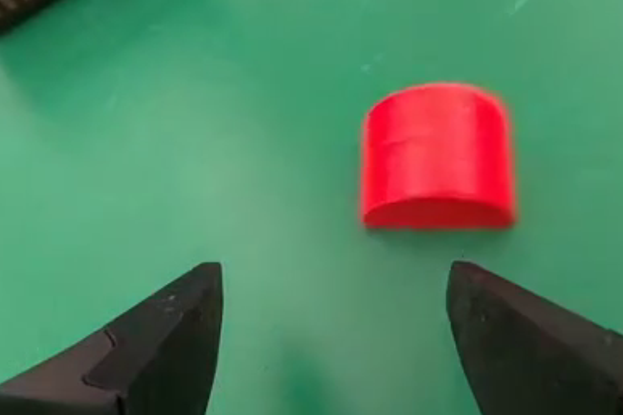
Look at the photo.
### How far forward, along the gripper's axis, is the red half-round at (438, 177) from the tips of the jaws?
I'd say 1.5 cm.

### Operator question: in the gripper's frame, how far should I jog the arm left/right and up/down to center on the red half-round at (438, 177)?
To line the gripper up with the red half-round at (438, 177) in its own frame, it should move 2.4 cm to the right and 2.1 cm up.

